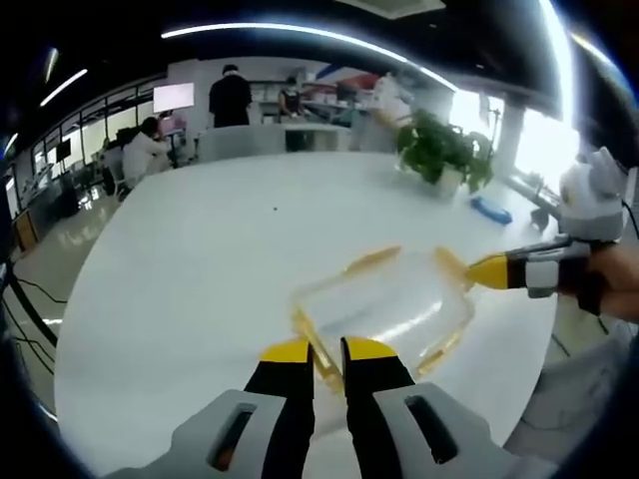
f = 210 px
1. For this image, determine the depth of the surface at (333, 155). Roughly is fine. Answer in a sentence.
The camera is 1.03 m from the surface at (333, 155).
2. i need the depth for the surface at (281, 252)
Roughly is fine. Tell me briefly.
0.34 m from the camera.
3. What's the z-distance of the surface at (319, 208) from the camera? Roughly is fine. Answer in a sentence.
Its depth is about 0.48 m.
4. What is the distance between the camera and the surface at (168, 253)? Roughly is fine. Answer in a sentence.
It's roughly 0.30 m from the lens.
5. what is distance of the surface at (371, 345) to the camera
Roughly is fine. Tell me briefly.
Somewhere near 0.09 m.
